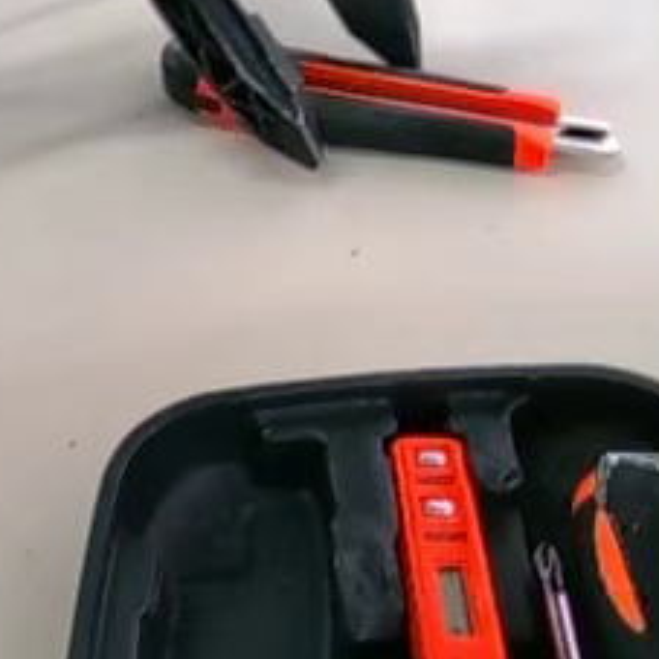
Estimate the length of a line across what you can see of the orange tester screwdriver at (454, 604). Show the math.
Physical span ≈ 1.9 cm
Opposite edges: (407, 614), (495, 597)
Span in pixels = √((495 - 407)² + (614 - 597)²) = 90 px
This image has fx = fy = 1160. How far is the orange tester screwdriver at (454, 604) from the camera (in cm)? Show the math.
Depth = focal length · physical span / span in pixels = 1160 · 1.9 / 90 = 24.5 cm
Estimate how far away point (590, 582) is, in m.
0.240
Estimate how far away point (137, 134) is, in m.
0.399
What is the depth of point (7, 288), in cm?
35.2
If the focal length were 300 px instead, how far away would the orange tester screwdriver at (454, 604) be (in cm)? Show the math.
Depth = focal length · physical span / span in pixels = 300 · 1.9 / 90 = 6.3 cm
